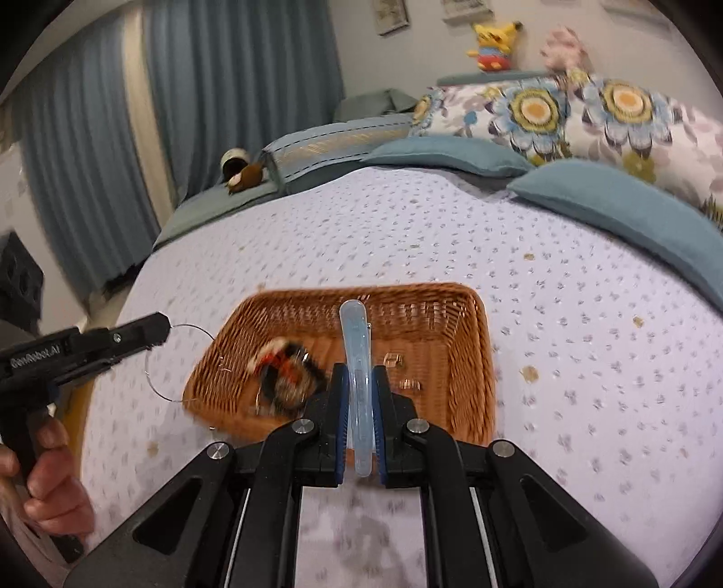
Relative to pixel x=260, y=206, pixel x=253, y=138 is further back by 90 centimetres.
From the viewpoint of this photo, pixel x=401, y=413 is 9 centimetres away.
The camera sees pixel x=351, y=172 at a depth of 107 centimetres.
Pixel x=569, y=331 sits 28 centimetres from the camera.
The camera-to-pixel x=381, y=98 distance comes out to 142 centimetres.
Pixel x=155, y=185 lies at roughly 151 centimetres from the camera.
